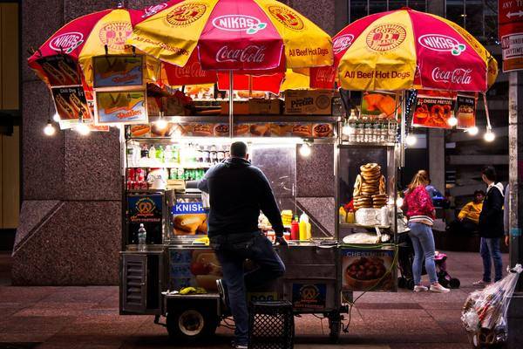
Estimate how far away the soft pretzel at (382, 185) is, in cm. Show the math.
Endpoints: (382, 175), (382, 194)
True size ≈ 21.4 cm
Size in pixels = 194 - 175 = 19 px
Focal length ≈ 830 px
Distance from the camera = focal length * true size / size in pixels = 830 * 21.4 / 19 = 934.8 cm
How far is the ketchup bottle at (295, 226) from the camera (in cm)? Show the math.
Endpoints: (295, 216), (295, 240)
True size ≈ 26.5 cm
Size in pixels = 240 - 216 = 24 px
Distance from the camera = focal length * true size / size in pixels = 830 * 26.5 / 24 = 916.5 cm
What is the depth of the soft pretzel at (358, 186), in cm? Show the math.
Endpoints: (359, 174), (354, 197)
True size ≈ 25.8 cm
Size in pixels = sqrt((359 - 354)^2 + (197 - 174)^2) = 24 px
Distance from the camera = focal length * true size / size in pixels = 830 * 25.8 / 24 = 892.2 cm
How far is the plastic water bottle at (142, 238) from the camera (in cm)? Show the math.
Endpoints: (141, 223), (141, 251)
True size ≈ 29.9 cm
Size in pixels = 251 - 223 = 28 px
Distance from the camera = focal length * true size / size in pixels = 830 * 29.9 / 28 = 886.3 cm
